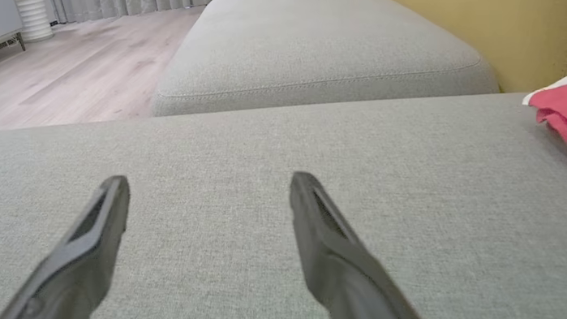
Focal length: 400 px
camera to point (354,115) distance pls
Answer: 42.2 cm or so.
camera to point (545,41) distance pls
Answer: 60.8 cm or so.
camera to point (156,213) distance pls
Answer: 27.4 cm or so.
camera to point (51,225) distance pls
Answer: 26.7 cm or so.
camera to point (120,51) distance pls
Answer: 232.7 cm or so.
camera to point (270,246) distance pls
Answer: 24.6 cm or so.
